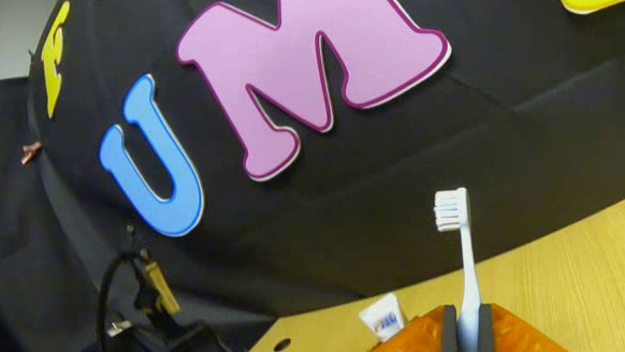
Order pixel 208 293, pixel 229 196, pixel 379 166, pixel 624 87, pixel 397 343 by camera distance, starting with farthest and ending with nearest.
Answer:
pixel 208 293, pixel 229 196, pixel 379 166, pixel 624 87, pixel 397 343

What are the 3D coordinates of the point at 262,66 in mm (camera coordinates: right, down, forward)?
(-80, -166, 456)

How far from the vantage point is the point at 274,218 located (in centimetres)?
57.6

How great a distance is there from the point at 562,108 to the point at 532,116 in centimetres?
3.9

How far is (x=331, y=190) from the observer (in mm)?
501

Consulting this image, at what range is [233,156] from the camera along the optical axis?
54.0 centimetres

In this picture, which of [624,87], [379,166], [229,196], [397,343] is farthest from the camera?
[229,196]

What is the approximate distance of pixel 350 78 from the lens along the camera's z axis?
0.412m

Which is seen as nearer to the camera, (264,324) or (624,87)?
(624,87)

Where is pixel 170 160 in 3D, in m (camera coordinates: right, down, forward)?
(-0.278, -0.027, 0.609)

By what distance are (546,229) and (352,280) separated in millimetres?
349

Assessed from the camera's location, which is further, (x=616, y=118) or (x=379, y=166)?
(x=379, y=166)

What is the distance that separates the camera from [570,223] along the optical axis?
0.374 meters

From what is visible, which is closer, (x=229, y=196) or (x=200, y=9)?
(x=200, y=9)

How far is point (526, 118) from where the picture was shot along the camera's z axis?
1.106ft

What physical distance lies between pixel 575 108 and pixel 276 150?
0.406 metres

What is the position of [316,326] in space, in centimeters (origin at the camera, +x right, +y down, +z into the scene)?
(-2.1, 33.9, 64.1)

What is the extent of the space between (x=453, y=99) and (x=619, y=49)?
0.217 m

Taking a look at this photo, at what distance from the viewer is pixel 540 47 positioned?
29.4 cm

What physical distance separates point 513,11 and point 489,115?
147 mm

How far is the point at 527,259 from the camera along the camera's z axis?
1.272 feet

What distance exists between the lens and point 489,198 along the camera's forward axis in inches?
15.99

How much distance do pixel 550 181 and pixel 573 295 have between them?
0.176 metres
